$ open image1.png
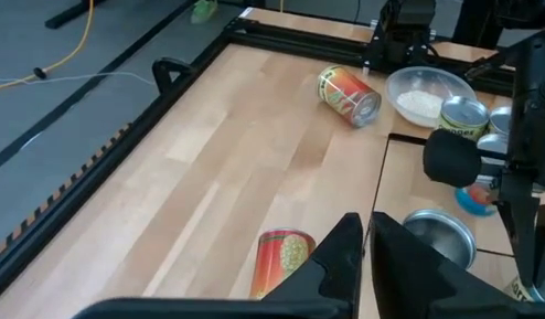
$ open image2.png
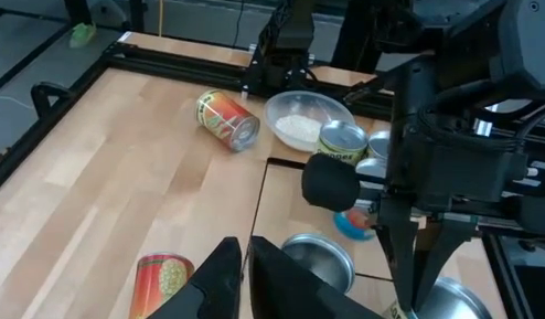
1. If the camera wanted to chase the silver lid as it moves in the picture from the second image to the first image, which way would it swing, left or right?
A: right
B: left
A
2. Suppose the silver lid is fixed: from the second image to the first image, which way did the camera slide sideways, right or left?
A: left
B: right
A
